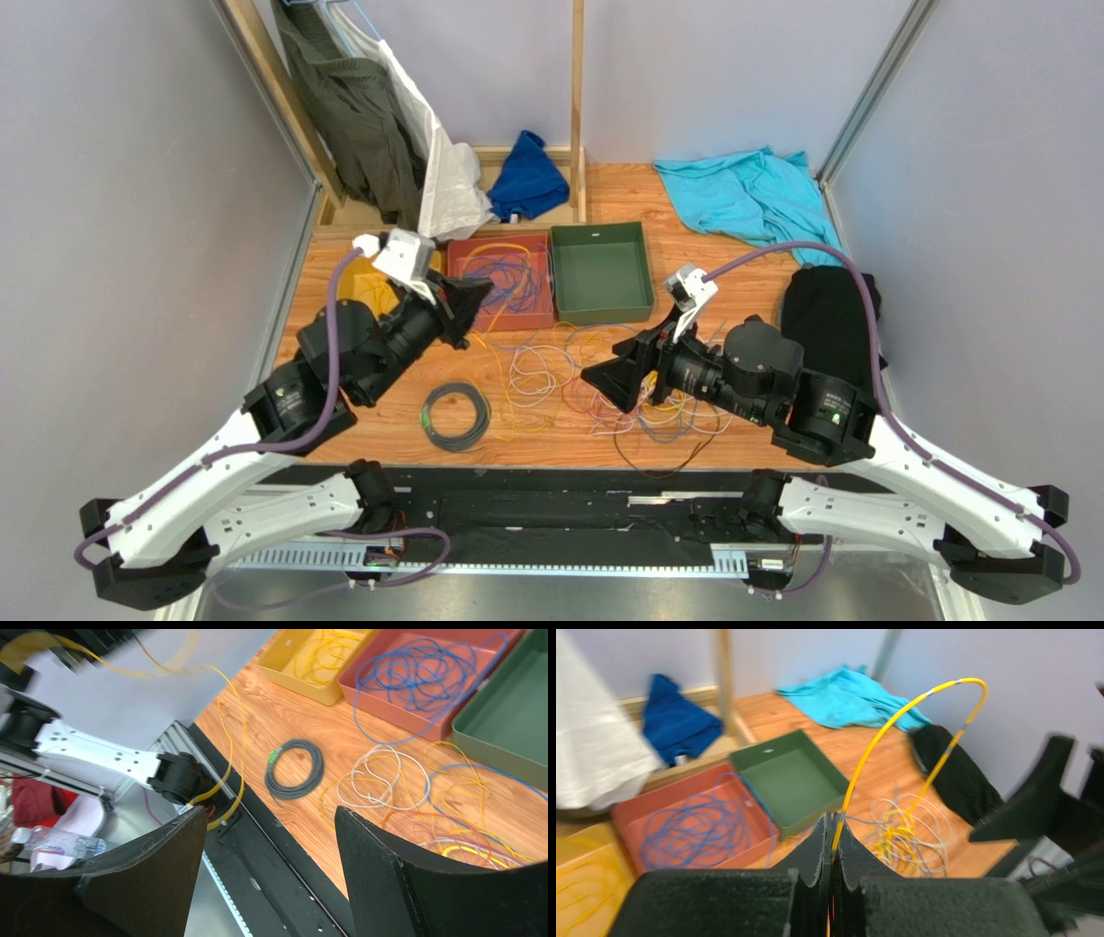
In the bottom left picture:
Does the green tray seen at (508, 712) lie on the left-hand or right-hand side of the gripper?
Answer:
Right, I think.
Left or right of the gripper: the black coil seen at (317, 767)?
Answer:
Pretty sure it's right.
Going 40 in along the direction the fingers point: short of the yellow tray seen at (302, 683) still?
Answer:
no
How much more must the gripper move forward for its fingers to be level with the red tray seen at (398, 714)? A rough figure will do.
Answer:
Roughly 11 in ahead of the tips.
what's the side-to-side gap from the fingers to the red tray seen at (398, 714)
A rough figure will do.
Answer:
For the red tray seen at (398, 714): 8 in to the right.
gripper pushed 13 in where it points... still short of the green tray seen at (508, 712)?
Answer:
no
